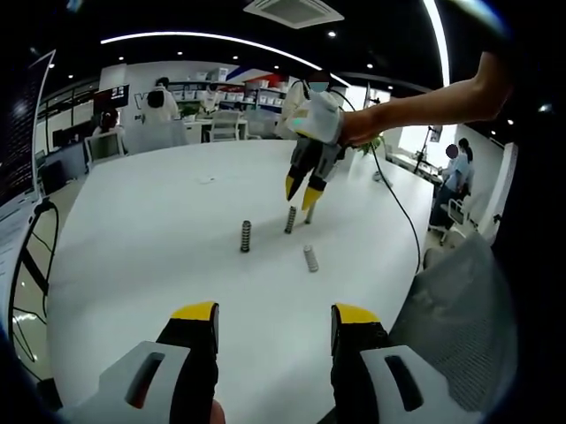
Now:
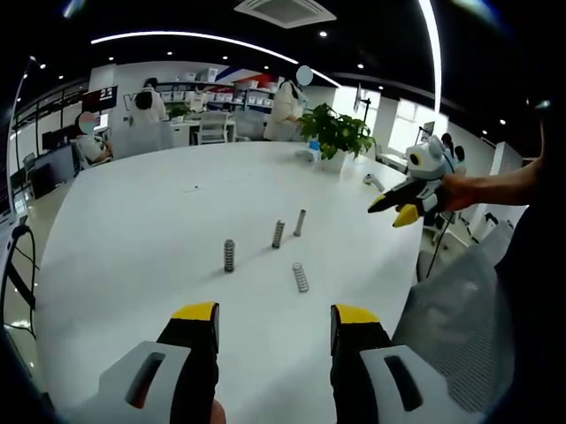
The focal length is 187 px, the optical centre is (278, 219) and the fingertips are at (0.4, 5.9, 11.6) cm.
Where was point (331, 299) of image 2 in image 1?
[338, 284]
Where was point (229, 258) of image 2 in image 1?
[246, 238]
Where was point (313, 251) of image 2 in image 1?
[324, 236]
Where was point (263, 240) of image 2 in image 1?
[275, 226]
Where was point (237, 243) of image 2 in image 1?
[253, 225]
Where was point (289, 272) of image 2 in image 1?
[300, 254]
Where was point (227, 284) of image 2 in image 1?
[242, 265]
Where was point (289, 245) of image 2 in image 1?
[300, 231]
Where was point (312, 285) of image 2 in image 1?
[321, 265]
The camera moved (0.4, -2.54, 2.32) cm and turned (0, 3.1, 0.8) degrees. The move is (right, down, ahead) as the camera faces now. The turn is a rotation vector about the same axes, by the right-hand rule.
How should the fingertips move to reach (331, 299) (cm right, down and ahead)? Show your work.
Match in image 1: (338, 284)
Lens distortion: too large to triangulate
Estimated depth ≈ 26.5 cm
Right of the camera ≈ 8.3 cm
Down from the camera ≈ 12.5 cm
From the fingertips = (right, down, depth) - fingertips = (8.3, 12.5, 26.5) - (0.4, 5.9, 11.6) = (7.9, 6.6, 14.9) cm
Would the fingertips close on that exact spot? no
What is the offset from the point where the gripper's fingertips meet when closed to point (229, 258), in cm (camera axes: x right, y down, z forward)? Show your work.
Match in image 1: (246, 238)
Lens distortion: too large to triangulate
Estimated depth ≈ 26.5 cm
Right of the camera ≈ -7.2 cm
Down from the camera ≈ 5.7 cm
From the fingertips = (right, down, depth) - fingertips = (-7.2, 5.7, 26.5) - (0.4, 5.9, 11.6) = (-7.6, -0.2, 14.9) cm
Would the fingertips close on that exact spot? no
